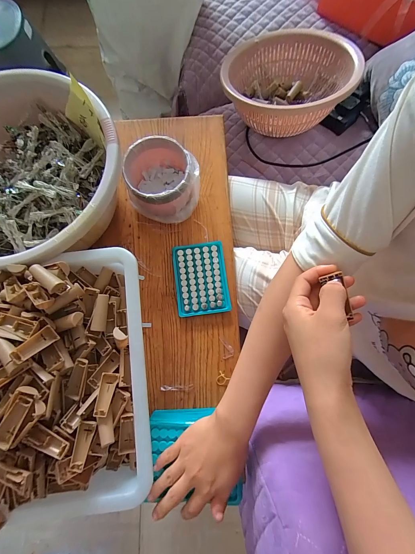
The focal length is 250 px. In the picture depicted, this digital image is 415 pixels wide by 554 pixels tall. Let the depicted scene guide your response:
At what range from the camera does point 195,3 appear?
661 millimetres

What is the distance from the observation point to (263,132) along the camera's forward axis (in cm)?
56.7

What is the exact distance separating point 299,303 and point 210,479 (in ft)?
0.777

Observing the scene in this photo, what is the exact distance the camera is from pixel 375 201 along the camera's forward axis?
0.718 feet

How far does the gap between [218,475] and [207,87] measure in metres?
0.854

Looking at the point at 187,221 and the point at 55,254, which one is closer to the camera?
the point at 55,254

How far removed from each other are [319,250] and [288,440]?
242 millimetres

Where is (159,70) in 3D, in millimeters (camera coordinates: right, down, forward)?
(-154, -654, 786)

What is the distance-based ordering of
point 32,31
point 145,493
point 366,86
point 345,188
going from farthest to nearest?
point 32,31
point 366,86
point 145,493
point 345,188

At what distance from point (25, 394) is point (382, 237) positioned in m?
0.394

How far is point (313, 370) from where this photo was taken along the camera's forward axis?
0.202 metres

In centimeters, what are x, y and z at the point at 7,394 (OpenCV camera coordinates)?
(-22.1, 13.0, 26.4)

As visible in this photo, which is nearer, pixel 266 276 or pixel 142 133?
pixel 266 276

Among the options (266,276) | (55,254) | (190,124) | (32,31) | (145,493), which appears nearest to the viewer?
(145,493)

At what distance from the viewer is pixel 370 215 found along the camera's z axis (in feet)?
0.738

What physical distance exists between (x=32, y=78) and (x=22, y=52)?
913mm

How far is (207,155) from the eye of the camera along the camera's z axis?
514mm

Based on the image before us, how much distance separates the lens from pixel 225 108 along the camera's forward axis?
0.668 meters

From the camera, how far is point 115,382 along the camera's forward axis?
0.315m

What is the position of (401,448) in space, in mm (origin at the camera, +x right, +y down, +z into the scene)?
(226, 200, 288)

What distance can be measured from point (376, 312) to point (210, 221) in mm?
310

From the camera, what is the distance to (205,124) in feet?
1.709

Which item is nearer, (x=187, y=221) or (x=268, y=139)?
(x=187, y=221)
